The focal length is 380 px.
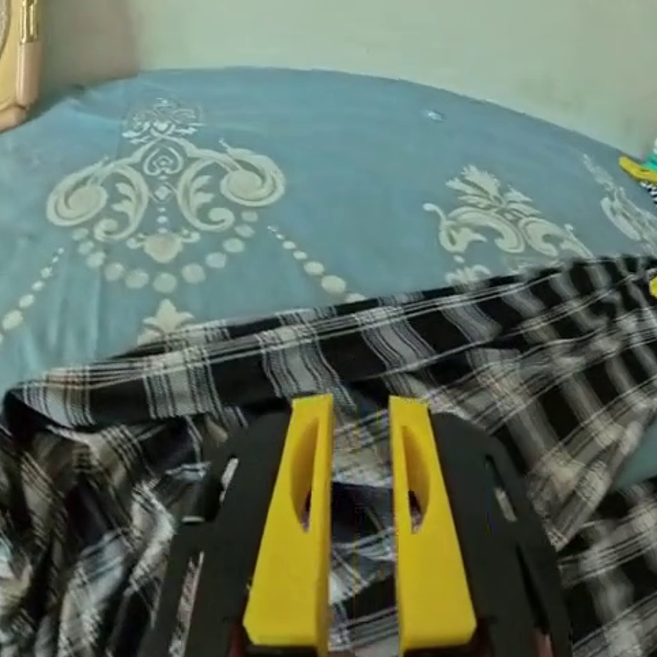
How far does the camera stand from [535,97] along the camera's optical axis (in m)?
0.684

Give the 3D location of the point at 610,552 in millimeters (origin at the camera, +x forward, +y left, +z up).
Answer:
(214, -225, -167)

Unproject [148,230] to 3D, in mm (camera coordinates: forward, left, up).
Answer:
(329, 162, 94)

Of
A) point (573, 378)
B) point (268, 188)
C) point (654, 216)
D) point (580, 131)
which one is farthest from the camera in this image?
point (580, 131)

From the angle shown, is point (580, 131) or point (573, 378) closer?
point (573, 378)

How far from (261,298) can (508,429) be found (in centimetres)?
21.8

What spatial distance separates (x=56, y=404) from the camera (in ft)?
0.656

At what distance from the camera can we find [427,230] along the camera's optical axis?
1.270ft

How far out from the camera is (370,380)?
269 millimetres

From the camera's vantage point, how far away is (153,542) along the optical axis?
0.605 ft

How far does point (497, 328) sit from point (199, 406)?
25.7cm

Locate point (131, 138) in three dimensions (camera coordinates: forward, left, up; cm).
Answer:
(41.0, 23.6, 23.9)

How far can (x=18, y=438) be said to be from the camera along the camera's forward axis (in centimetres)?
19.2

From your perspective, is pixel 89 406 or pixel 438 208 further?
pixel 438 208

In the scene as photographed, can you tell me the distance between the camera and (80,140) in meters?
0.402

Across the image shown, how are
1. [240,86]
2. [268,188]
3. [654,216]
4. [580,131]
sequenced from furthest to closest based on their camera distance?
1. [580,131]
2. [654,216]
3. [240,86]
4. [268,188]

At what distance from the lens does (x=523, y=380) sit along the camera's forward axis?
0.979 ft

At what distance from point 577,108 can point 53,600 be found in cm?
113.0

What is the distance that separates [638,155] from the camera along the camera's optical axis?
0.805 meters

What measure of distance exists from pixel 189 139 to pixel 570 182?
0.581 metres

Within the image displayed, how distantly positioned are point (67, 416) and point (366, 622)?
0.713 feet

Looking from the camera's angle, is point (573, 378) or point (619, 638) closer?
point (619, 638)

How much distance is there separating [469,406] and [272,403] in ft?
0.483
